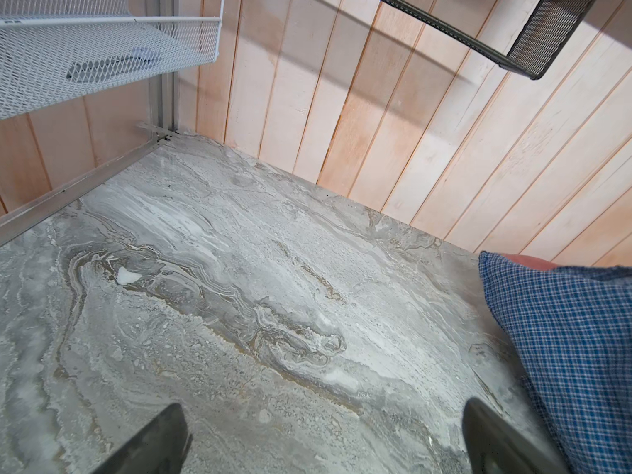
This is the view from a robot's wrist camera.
Projected onto the approach axis, the distance from the fingertips to the cloth at 620,336 comes to 134 mm.
With the gripper as reference, the cloth at 620,336 sits to the right.
